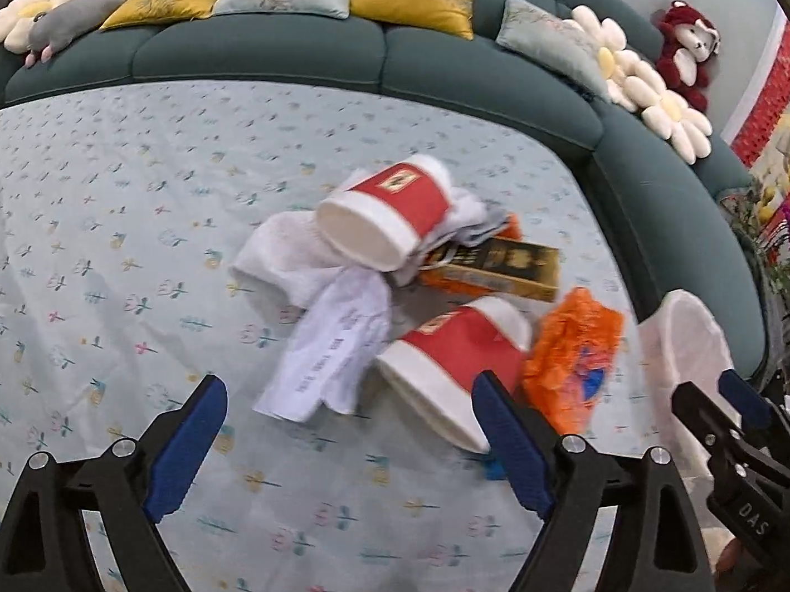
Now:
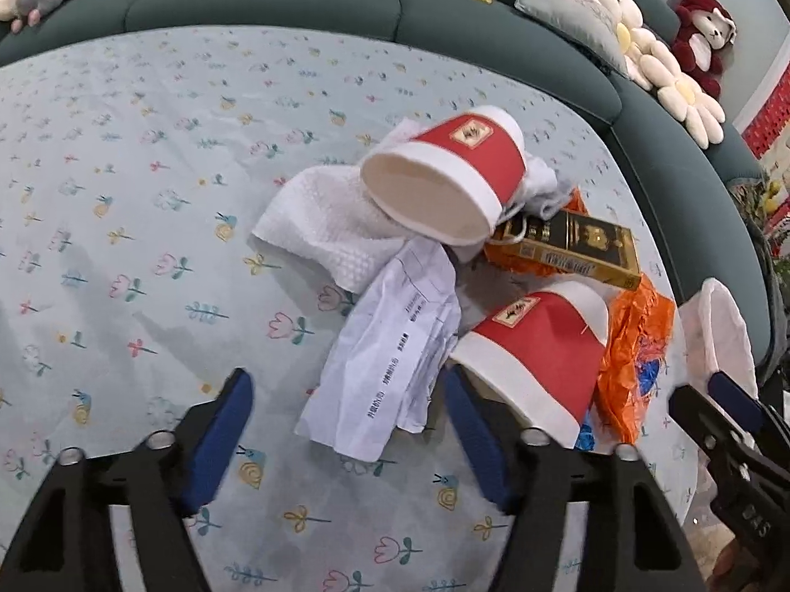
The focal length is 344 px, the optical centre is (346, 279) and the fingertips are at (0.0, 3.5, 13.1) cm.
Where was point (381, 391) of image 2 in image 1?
[317, 381]
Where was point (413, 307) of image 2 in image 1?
[348, 319]
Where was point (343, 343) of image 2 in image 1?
[291, 346]
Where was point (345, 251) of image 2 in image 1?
[298, 278]
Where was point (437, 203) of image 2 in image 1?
[365, 239]
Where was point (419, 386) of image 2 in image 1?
[348, 379]
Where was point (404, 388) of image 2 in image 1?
[336, 380]
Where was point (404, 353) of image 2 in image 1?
[337, 353]
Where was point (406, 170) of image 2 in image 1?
[340, 214]
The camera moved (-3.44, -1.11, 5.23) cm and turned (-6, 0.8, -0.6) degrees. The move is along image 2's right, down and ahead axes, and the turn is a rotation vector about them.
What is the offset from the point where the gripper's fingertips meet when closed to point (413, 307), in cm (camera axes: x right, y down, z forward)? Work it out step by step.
Same point in image 1: (348, 319)
Lens distortion: small
With the camera's turn undone = (348, 319) rotated by (6, -0.8, 0.6) degrees = (343, 283)
Parallax in x = 343 − 413 = -70 px
Pixels from centre = 343 − 346 = -3 px
Depth = (focal length × move right − pixels from centre × move ahead) / parallax = (344 × (-3.44) − (-3) × 5.23) / (-70) = (-1183.36 − (-15.69)) / (-70) = -1167.67 / (-70) = 16.7 cm
Right of the camera = (x − centre x) × depth / focal length = (413 − 346) × 16.7 / 344 = 3.3 cm
Down from the camera = (y − centre y) × depth / focal length = (307 − 279) × 16.7 / 344 = 1.4 cm
From the fingertips = (right, down, depth) − fingertips = (3.3, 1.4, 16.7) − (0.0, 3.5, 13.1) = (3.3, -2.1, 3.6) cm
Between the fingers? no
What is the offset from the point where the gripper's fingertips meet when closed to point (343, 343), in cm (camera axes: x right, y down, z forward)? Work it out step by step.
Same point in image 1: (291, 346)
Lens distortion: small
With the camera's turn undone = (291, 346) rotated by (6, -0.8, 0.6) degrees = (286, 309)
Parallax in x = 286 − 343 = -57 px
Pixels from centre = 286 − 346 = -60 px
Depth = (focal length × move right − pixels from centre × move ahead) / parallax = (344 × (-3.44) − (-60) × 5.23) / (-57) = (-1183.36 − (-313.8)) / (-57) = -869.56 / (-57) = 15.3 cm
Right of the camera = (x − centre x) × depth / focal length = (343 − 346) × 15.3 / 344 = -0.1 cm
Down from the camera = (y − centre y) × depth / focal length = (343 − 279) × 15.3 / 344 = 2.8 cm
From the fingertips = (right, down, depth) − fingertips = (-0.1, 2.8, 15.3) − (0.0, 3.5, 13.1) = (-0.1, -0.7, 2.2) cm
Between the fingers? no
